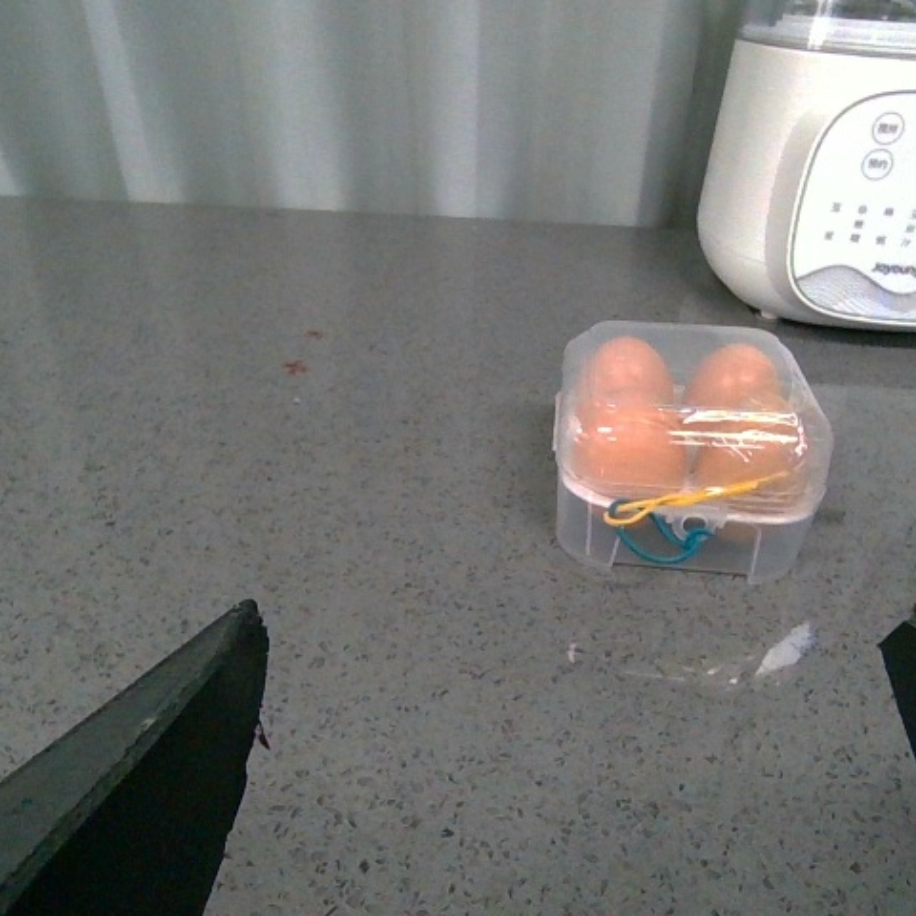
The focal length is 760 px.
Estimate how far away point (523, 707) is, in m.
0.230
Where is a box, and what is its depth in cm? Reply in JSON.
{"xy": [689, 434], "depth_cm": 26.8}
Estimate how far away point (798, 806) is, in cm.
20.5
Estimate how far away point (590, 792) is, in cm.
20.5
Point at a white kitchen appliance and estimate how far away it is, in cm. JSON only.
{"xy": [894, 161], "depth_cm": 41.6}
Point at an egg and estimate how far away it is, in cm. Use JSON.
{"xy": [735, 373], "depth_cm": 30.6}
